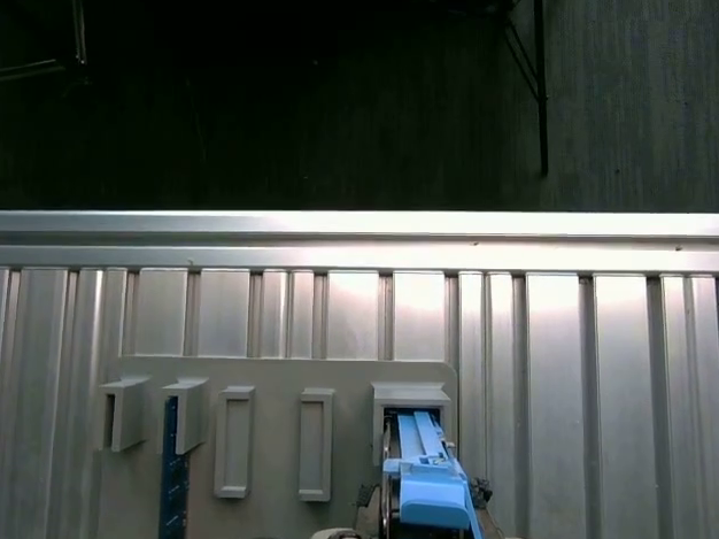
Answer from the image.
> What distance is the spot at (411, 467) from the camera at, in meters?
0.147 meters
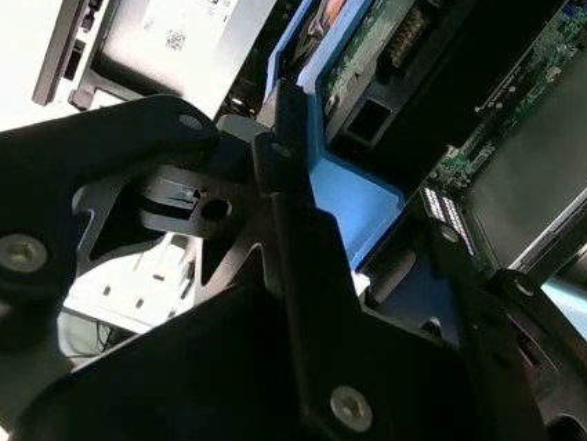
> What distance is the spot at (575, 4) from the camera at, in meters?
0.422 meters
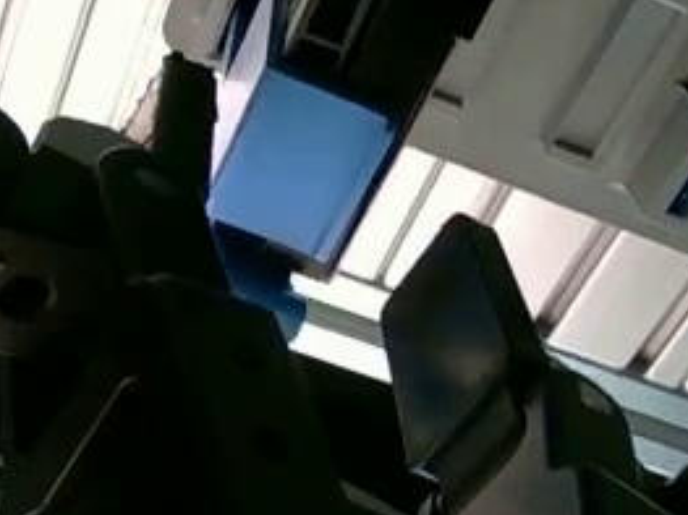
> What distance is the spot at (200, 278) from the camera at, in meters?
0.104 meters
